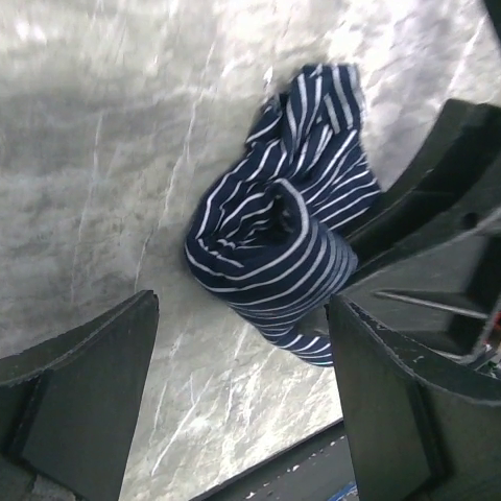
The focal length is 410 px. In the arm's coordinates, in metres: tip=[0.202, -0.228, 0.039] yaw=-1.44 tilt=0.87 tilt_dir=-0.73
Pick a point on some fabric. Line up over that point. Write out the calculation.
Fabric: pixel (265, 249)
Where the gripper would land: (224, 291)
Gap right in the picture: about 0.015 m
Gap up in the picture: about 0.015 m
Picture right, in the arm's axes = (cos(yaw), sin(yaw)) = (cos(-1.44), sin(-1.44)) = (0.130, -0.991)
Picture up, in the arm's axes = (-sin(yaw), cos(yaw)) = (0.991, 0.130)
Move = gap right * picture right + gap up * picture up = 0.015 * (0.130, -0.991) + 0.015 * (0.991, 0.130) = (0.017, -0.013) m
Goal = tip + move = (0.202, -0.228) + (0.017, -0.013) = (0.219, -0.241) m
Length of the move = sqrt(0.017^2 + (-0.013)^2) = 0.021 m
Lined up to begin with (within 0.02 m)? 0.021 >= 0.02, so no
